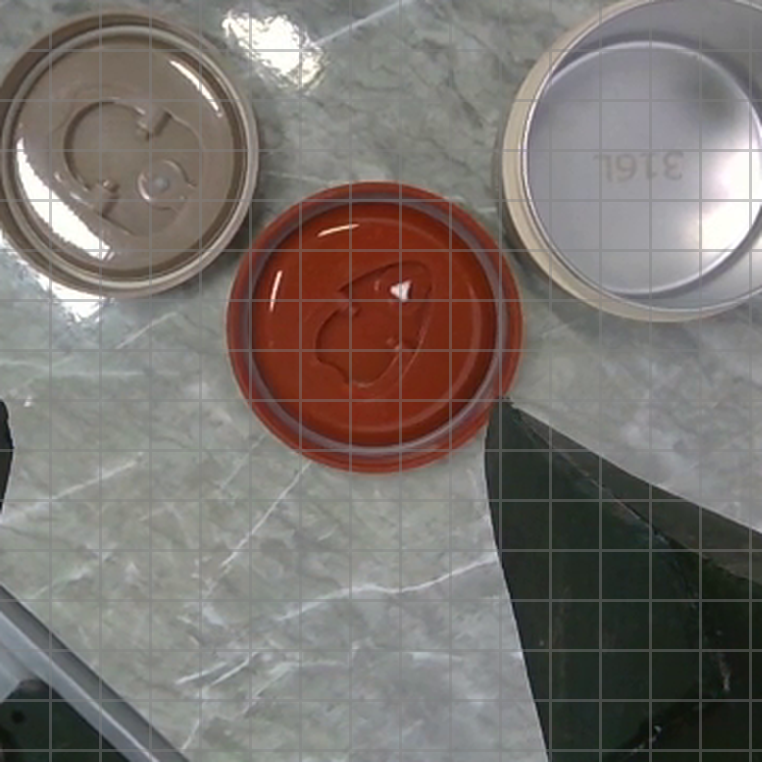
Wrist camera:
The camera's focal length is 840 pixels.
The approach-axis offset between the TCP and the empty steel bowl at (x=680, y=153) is 17.9cm.
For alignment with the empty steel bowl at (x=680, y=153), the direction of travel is right.
